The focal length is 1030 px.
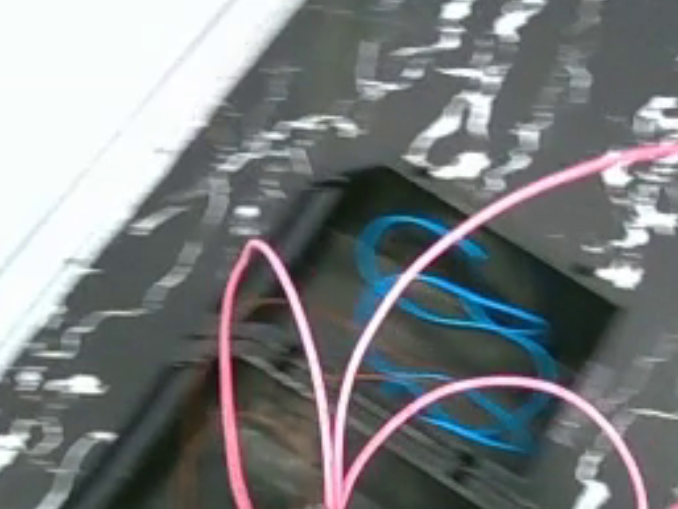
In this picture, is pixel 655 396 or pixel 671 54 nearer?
pixel 655 396

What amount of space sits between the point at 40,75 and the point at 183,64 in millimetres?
99

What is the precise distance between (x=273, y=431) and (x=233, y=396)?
1.03 inches

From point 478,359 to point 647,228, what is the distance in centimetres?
13.7

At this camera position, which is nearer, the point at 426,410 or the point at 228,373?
the point at 228,373

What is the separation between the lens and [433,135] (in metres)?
0.609

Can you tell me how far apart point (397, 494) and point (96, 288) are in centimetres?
18.9

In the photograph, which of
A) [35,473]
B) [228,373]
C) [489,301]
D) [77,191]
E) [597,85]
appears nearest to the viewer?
[228,373]

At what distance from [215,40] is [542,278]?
253 millimetres

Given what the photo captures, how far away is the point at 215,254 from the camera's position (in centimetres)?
55.6

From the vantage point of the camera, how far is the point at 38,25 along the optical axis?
51.9 centimetres

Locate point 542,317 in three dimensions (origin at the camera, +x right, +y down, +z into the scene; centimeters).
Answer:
(10.2, 3.2, 51.7)

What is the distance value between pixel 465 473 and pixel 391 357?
116mm

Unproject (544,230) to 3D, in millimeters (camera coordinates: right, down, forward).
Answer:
(116, -12, 586)

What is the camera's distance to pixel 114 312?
1.748 ft

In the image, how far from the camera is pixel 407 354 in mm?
536

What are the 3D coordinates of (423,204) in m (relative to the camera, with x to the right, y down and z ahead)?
(0.041, -0.023, 0.508)

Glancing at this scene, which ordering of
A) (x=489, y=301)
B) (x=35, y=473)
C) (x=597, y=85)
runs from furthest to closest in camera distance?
1. (x=597, y=85)
2. (x=489, y=301)
3. (x=35, y=473)

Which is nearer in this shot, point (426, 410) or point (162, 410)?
point (162, 410)

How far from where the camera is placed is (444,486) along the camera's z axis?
0.426 m

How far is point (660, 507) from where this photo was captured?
51.3 centimetres

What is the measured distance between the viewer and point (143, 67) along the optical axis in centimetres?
61.3

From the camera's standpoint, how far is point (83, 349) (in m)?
0.521
